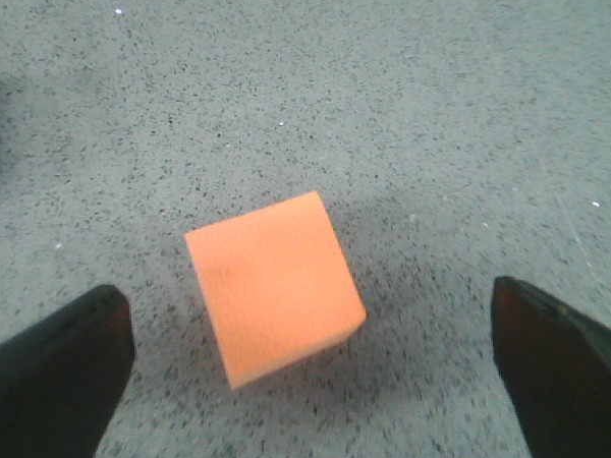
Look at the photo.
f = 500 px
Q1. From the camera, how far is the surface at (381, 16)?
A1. 0.341 m from the camera.

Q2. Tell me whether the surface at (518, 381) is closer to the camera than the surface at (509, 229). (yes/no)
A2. yes

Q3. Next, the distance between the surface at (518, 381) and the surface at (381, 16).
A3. That's roughly 0.304 m.

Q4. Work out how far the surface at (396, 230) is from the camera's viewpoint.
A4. About 0.283 m from the camera.

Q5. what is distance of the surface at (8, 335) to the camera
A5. 0.237 m from the camera.

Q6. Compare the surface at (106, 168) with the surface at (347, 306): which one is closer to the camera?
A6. Pretty sure it's the surface at (347, 306).

